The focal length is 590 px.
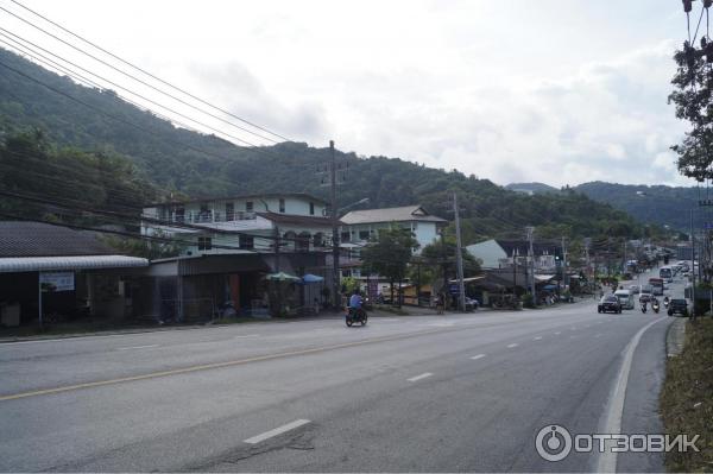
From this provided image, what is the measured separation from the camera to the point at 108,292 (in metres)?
33.4

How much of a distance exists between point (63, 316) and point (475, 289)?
5010cm

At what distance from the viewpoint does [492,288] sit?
71.2 meters

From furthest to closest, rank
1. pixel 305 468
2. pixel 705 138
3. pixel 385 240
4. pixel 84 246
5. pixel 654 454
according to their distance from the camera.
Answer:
pixel 385 240 → pixel 84 246 → pixel 705 138 → pixel 654 454 → pixel 305 468

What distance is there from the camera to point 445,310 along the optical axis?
53.8 m

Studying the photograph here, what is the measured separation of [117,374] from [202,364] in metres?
2.09

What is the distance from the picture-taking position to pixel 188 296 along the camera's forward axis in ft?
109

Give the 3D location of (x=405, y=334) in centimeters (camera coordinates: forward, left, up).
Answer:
(2233, -186, -368)

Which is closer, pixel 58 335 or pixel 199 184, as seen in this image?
pixel 58 335

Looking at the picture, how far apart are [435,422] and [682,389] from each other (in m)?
5.49

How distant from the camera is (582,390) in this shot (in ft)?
37.1

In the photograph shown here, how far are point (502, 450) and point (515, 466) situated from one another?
516mm

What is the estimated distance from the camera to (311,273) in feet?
146

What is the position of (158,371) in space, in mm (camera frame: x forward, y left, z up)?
(11633, 3896, -2644)

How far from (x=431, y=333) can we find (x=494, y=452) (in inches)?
648

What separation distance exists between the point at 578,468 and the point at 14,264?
1013 inches

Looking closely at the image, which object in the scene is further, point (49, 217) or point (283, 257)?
point (49, 217)

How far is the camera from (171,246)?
182 feet

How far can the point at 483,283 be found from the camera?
70.4 m

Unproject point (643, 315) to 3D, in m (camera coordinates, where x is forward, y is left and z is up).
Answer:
(50.81, -24.68, -6.75)

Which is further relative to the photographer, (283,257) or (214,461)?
(283,257)

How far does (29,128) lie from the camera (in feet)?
144

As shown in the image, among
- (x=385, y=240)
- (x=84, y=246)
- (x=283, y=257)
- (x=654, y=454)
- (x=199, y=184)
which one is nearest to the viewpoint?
(x=654, y=454)
